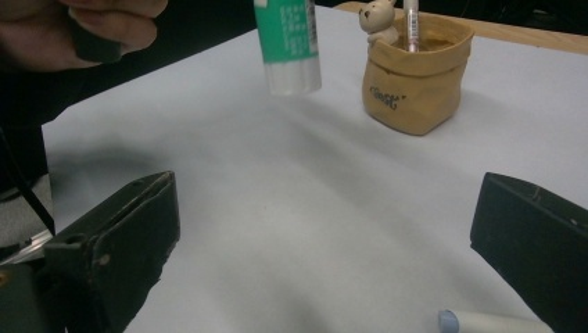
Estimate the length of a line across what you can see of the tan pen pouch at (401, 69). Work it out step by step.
Physical span ≈ 7.7 cm
Endpoints: (366, 62), (461, 83)
Span in the image = √((461 − 366)² + (83 − 62)²) = 97 px
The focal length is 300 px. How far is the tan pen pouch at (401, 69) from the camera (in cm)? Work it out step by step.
Depth = focal length × physical span / span in the image = 300 × 7.7 / 97 = 23.8 cm
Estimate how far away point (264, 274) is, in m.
0.193
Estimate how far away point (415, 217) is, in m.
0.204
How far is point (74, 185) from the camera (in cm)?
29.7
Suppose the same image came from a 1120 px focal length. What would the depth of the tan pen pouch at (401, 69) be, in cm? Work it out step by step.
Depth = focal length × physical span / span in the image = 1120 × 7.7 / 97 = 88.9 cm
